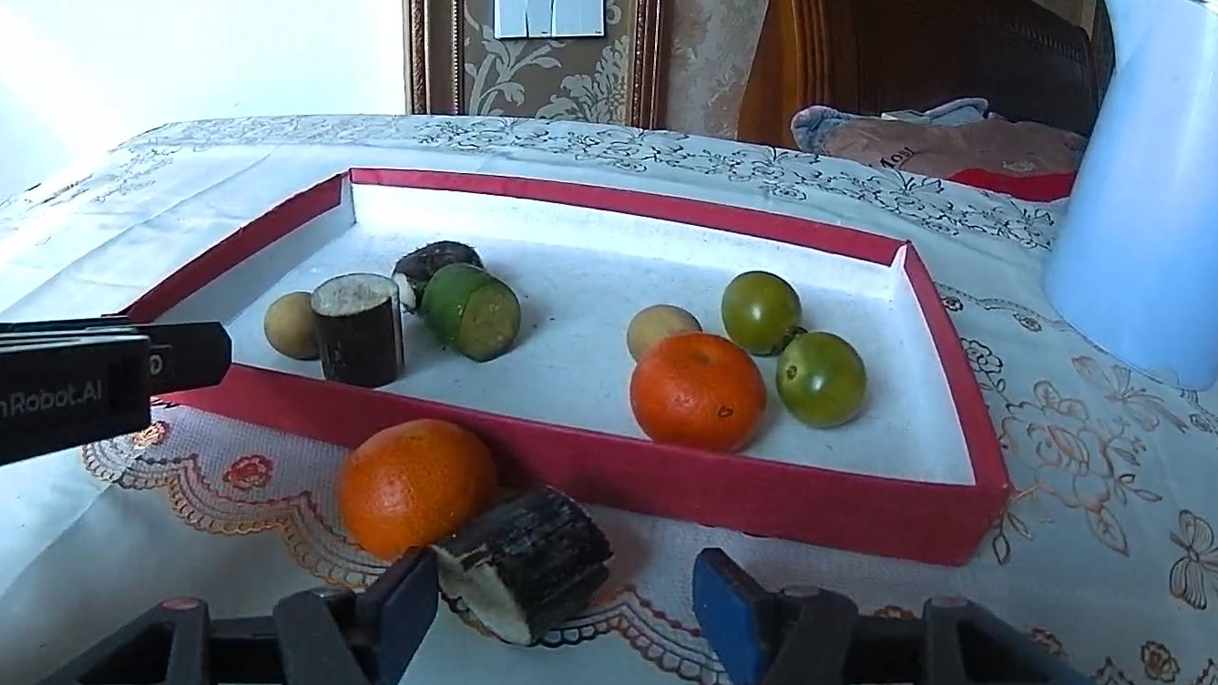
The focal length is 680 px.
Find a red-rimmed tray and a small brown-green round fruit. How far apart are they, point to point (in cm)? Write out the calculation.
Red-rimmed tray: at (582, 288), depth ≈ 32.0 cm
Small brown-green round fruit: at (820, 371), depth ≈ 22.5 cm
Gap in the image plane ≈ 9.1 cm
Depth gap = 32.0 − 22.5 = 9.5 cm
Straight-line distance = √(gap in the image plane² + depth gap²) = √(9.1² + 9.5²) = 13.2 cm
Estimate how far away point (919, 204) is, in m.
0.48
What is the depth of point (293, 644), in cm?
7.5
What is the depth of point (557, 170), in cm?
46.7
